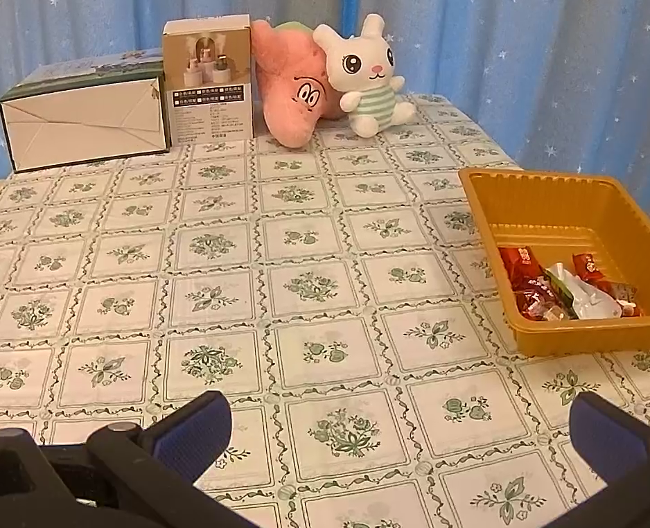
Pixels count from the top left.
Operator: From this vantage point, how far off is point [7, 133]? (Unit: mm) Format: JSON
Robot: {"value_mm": 686}
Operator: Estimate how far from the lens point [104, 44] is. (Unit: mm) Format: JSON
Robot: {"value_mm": 977}
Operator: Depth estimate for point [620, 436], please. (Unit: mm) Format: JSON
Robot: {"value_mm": 97}
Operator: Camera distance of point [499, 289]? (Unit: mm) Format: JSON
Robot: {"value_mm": 416}
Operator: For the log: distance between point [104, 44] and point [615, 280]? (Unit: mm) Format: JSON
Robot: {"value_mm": 1052}
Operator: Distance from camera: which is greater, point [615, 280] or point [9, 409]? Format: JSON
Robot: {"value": "point [615, 280]"}
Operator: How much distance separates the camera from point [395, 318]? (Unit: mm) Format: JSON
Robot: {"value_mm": 481}
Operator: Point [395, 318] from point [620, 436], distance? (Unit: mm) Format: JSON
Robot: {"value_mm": 385}
